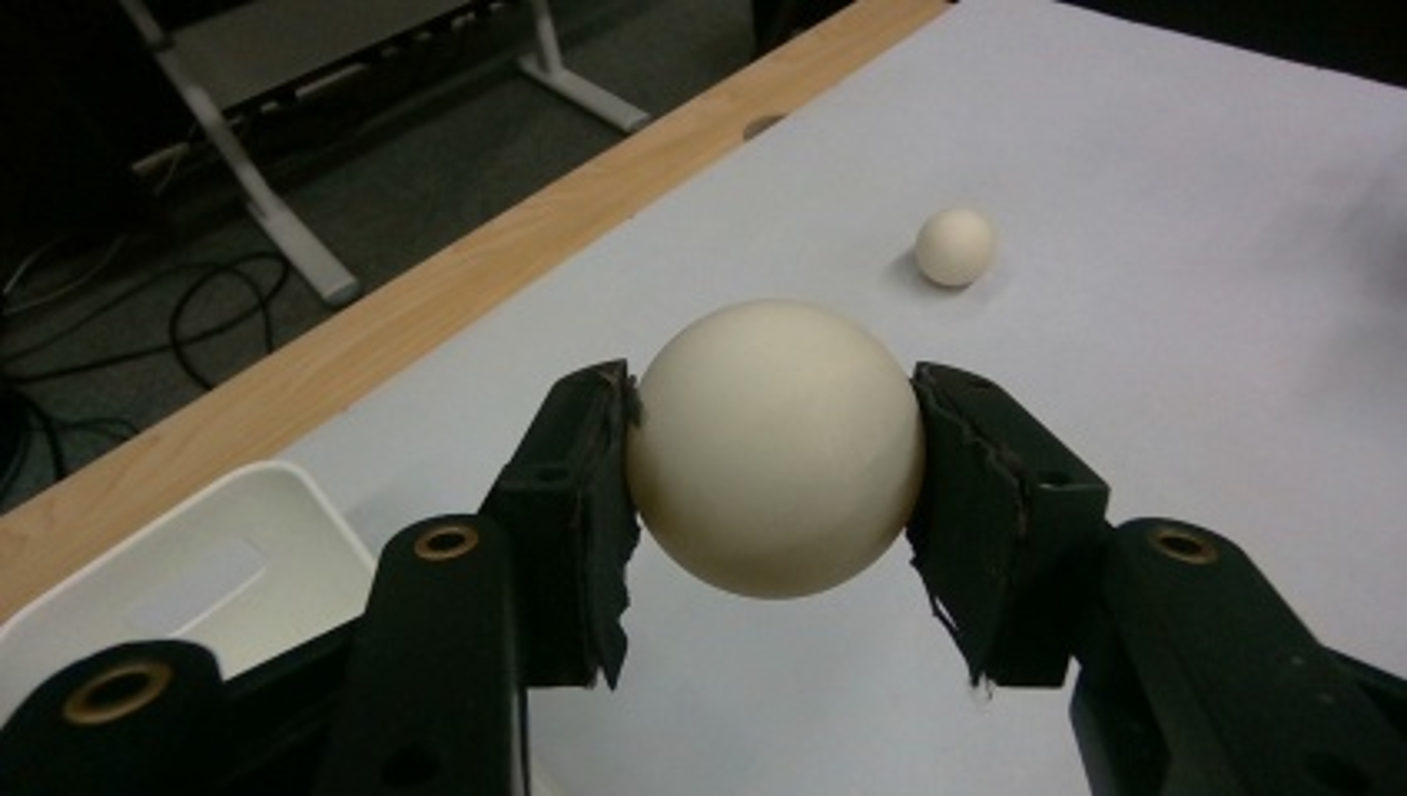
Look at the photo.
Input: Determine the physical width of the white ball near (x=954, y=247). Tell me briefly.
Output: Around 0.039 m across.
